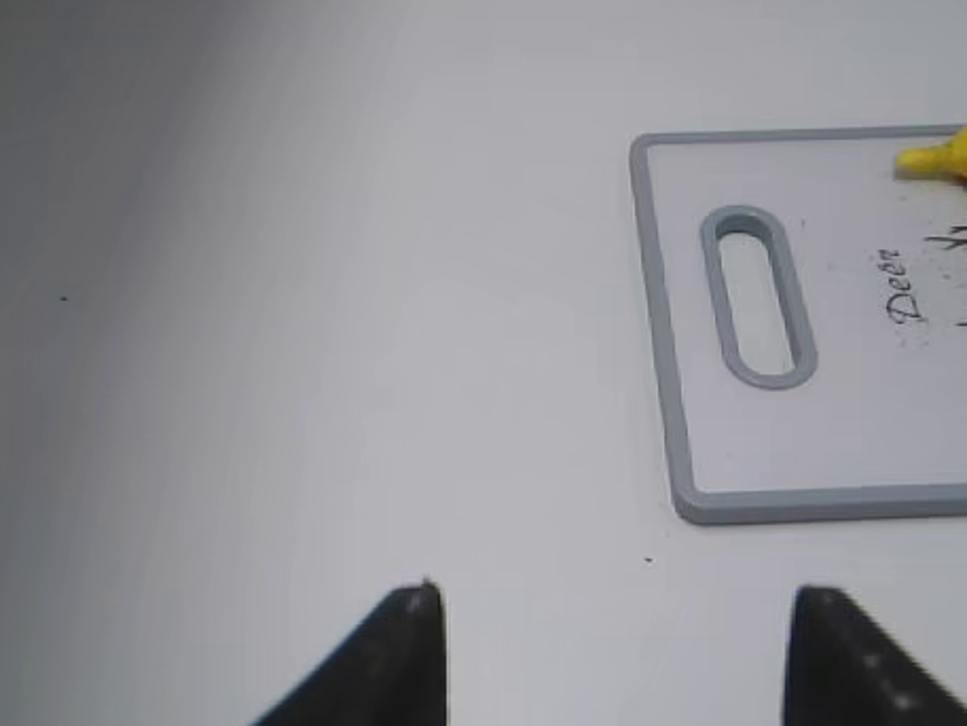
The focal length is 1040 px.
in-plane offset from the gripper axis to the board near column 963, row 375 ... right 5.8 inches, then down 2.9 inches
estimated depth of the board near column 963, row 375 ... 17.0 inches
